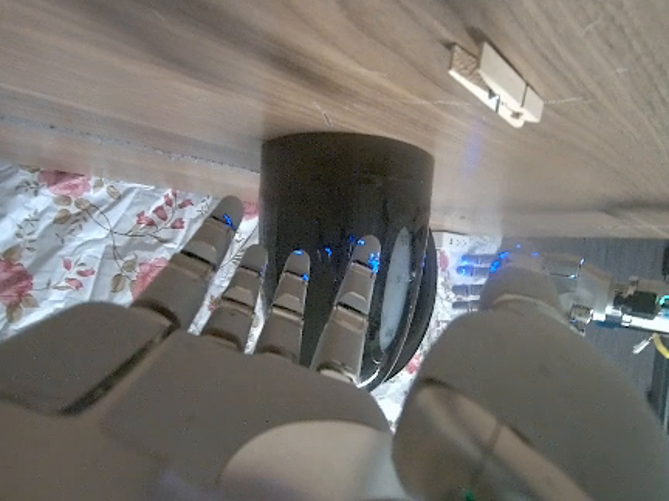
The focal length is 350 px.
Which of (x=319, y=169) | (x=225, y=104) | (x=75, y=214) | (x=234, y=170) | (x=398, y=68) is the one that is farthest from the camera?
(x=75, y=214)

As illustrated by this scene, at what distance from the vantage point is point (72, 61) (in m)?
0.180

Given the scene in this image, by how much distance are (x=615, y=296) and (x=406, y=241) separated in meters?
0.348

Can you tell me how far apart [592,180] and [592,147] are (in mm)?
104

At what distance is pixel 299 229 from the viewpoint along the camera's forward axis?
26.7 cm

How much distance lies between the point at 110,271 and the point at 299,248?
0.436 meters

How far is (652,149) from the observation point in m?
0.242

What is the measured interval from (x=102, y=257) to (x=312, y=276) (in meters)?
0.448

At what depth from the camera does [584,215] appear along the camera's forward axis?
52.9 centimetres

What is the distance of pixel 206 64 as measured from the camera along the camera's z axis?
0.570 ft

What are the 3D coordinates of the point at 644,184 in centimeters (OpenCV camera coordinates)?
(29.1, -5.6, 33.6)

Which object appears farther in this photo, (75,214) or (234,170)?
(75,214)

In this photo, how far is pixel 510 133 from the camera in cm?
23.4

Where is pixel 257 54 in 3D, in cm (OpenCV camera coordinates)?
(-3.5, -8.2, 16.2)

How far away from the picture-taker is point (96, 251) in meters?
0.538

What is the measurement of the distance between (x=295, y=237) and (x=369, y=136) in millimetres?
87

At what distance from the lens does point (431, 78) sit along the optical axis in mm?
172

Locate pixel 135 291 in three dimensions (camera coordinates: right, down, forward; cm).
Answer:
(-33.2, 6.4, 56.8)

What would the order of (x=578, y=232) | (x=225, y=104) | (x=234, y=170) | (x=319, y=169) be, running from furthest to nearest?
(x=578, y=232) → (x=234, y=170) → (x=319, y=169) → (x=225, y=104)

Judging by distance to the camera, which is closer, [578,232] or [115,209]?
[115,209]

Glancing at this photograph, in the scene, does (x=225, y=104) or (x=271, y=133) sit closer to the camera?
(x=225, y=104)

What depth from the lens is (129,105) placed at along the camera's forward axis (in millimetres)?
233

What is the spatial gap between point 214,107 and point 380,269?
151mm
